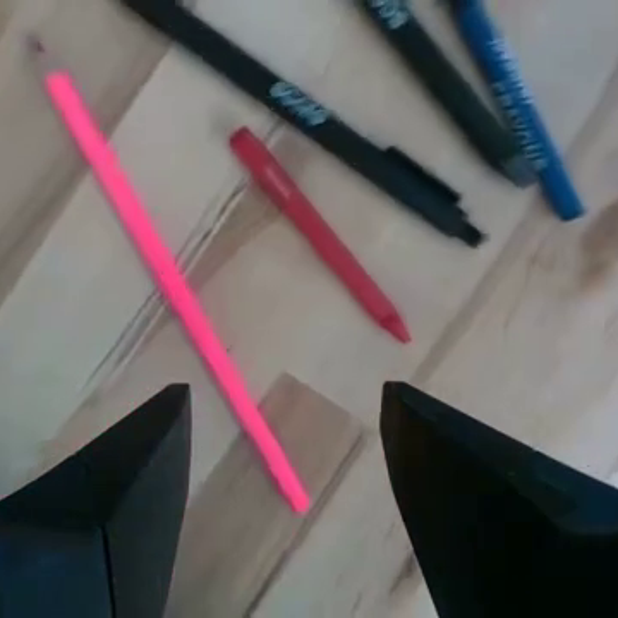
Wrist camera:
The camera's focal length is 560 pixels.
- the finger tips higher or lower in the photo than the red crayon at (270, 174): Lower.
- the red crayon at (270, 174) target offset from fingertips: 0.1cm left, 3.5cm up, 8.2cm forward.
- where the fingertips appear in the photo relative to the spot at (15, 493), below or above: Above.
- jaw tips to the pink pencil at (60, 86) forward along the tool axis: 8.5cm.
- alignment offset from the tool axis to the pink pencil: 6.5cm left, 6.0cm up.
